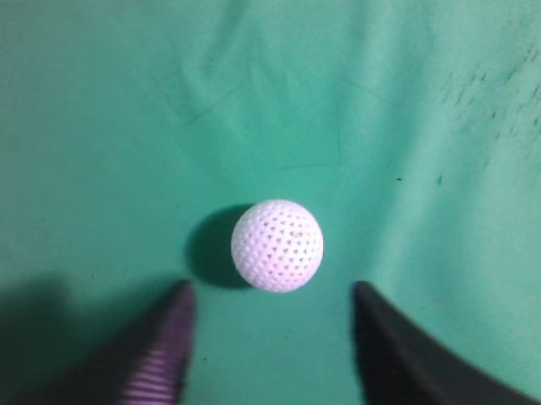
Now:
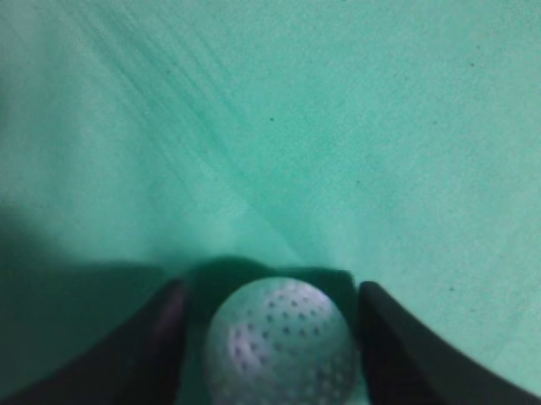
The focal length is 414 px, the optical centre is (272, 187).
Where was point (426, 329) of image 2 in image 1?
on the gripper
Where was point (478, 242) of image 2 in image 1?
out of view
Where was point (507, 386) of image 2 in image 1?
on the gripper
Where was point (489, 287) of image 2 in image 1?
out of view
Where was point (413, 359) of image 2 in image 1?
on the gripper
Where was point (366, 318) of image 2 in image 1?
on the gripper
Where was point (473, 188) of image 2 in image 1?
out of view
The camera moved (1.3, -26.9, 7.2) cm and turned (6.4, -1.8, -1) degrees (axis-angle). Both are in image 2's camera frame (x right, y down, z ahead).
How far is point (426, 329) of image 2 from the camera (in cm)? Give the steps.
Same point in image 1: it moves with the camera, so can't triangulate
Depth by eye: about 8.9 cm
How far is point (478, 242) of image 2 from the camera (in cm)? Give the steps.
Same point in image 1: out of view, so can't triangulate
Depth by eye: about 14.0 cm
